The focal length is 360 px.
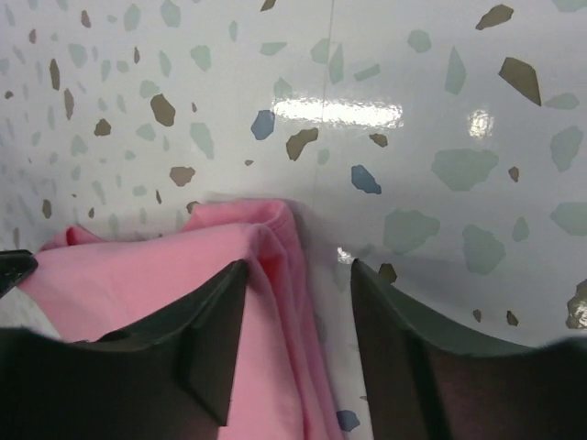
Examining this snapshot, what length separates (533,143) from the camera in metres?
0.120

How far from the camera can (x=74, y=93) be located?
9.55 inches

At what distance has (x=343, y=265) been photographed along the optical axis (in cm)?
16.7

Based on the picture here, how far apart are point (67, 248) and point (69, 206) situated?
0.053 metres

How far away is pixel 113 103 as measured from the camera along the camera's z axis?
0.225 meters

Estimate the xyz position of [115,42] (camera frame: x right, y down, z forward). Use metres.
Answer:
(-0.110, -0.108, 0.211)

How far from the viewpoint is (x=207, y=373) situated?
0.086 metres

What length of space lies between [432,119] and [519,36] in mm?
36

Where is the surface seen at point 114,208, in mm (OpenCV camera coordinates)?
(-130, -12, 249)

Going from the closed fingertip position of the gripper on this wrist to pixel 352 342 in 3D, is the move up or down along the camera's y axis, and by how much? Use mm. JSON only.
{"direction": "down", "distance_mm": 39}

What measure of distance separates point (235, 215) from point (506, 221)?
0.117 m

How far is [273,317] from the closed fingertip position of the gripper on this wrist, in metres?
0.023

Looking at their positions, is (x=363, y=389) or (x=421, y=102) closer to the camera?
(x=421, y=102)

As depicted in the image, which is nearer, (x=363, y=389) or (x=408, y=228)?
(x=408, y=228)

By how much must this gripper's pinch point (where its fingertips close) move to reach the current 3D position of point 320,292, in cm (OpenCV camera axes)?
(1.1, 1.5, 2.8)

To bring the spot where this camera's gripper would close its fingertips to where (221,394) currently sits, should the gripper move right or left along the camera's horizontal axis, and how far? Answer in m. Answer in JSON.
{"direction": "left", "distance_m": 0.021}

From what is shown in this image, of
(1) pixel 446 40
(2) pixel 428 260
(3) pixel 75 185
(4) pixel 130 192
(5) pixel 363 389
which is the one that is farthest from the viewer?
(3) pixel 75 185

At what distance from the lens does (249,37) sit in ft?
0.542

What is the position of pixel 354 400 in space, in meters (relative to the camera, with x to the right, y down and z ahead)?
(0.027, 0.089, 0.182)

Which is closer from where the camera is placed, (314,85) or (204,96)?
(314,85)

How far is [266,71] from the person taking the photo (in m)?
0.164

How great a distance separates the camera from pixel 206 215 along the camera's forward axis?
0.618 ft

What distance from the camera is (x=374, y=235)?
15.6 cm

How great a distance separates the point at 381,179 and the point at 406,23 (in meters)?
0.058

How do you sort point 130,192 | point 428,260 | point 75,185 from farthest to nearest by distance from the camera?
point 75,185
point 130,192
point 428,260

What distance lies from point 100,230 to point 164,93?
0.124m
